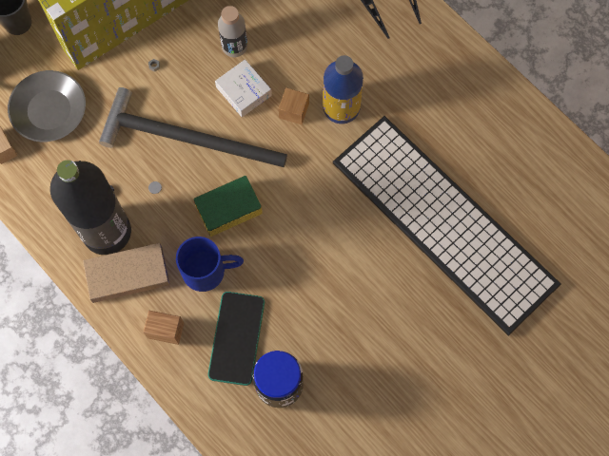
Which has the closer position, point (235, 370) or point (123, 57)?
point (235, 370)

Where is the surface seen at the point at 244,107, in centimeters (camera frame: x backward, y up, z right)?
(-188.6, 21.7, -10.9)

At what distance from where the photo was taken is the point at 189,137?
1875 mm

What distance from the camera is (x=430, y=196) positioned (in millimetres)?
1845

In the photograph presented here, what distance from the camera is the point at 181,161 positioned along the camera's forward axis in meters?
1.887

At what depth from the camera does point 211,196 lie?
1825 mm

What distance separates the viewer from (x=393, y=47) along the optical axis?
195.2 cm

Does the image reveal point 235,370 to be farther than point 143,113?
No

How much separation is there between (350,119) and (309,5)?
0.251 metres

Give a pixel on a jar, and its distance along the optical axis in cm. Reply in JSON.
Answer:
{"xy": [278, 379], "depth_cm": 165.7}

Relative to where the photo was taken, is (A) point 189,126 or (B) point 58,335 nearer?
(A) point 189,126

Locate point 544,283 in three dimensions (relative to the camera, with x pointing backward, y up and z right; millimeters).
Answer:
(-1796, -96, 412)

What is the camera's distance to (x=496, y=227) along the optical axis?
6.004 ft

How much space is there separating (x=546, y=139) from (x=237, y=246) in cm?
59.1

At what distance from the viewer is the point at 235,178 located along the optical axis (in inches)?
73.88

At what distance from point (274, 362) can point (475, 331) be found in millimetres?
364

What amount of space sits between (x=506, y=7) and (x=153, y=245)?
1283 millimetres

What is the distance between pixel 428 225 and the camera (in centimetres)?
182.9
